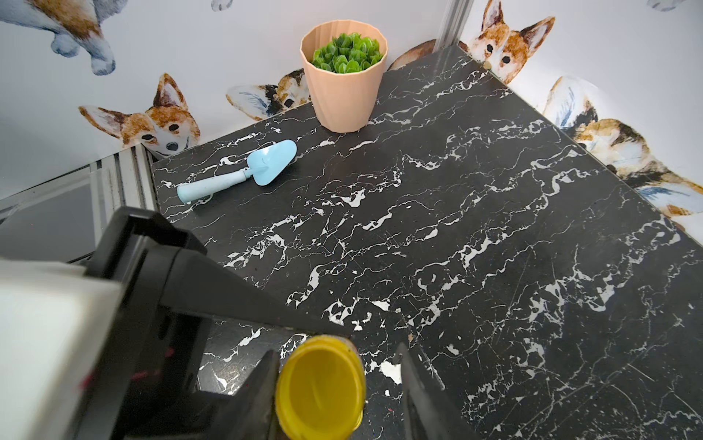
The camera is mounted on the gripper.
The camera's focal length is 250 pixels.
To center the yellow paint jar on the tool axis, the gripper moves 1 centimetre left and 1 centimetre up.
